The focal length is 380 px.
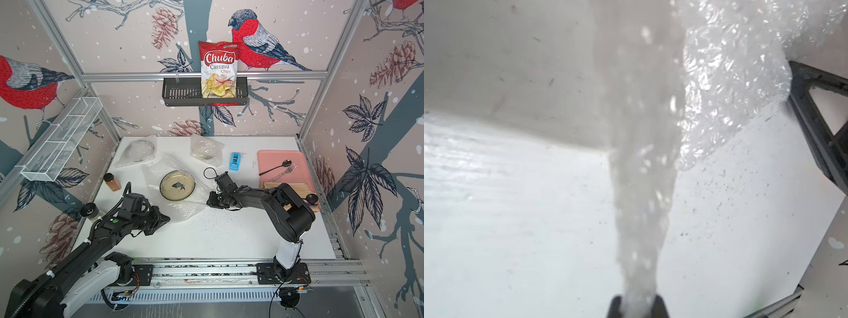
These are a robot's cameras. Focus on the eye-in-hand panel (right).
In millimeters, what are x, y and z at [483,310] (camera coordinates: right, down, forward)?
(-62, 56, 165)

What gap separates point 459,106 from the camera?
0.11m

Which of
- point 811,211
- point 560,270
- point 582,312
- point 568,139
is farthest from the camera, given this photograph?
point 811,211

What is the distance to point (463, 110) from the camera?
0.371ft

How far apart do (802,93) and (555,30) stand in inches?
7.15

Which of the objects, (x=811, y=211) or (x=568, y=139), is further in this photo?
(x=811, y=211)

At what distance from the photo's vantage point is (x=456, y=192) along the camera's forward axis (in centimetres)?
12.7

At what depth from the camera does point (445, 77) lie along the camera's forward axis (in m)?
0.10

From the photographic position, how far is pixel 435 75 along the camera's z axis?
10.2 cm

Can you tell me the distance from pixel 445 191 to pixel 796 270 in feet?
2.05

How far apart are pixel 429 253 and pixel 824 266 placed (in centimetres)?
79.1

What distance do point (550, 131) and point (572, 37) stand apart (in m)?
0.04

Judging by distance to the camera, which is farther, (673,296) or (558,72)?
(673,296)

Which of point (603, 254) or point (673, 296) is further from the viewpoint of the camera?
point (673, 296)

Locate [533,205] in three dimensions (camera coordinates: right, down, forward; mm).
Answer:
(-40, 16, 154)

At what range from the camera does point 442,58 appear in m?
0.10

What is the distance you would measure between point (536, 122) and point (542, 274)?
74 millimetres

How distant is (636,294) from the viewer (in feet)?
0.31

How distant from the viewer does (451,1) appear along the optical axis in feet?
0.31

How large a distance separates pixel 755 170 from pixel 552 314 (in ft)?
0.62

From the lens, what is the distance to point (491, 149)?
127 mm

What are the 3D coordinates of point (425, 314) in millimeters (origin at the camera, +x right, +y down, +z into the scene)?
(-75, 50, 144)

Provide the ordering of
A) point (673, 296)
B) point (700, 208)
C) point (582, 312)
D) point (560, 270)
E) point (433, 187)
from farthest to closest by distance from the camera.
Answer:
point (673, 296) > point (700, 208) > point (582, 312) > point (560, 270) > point (433, 187)
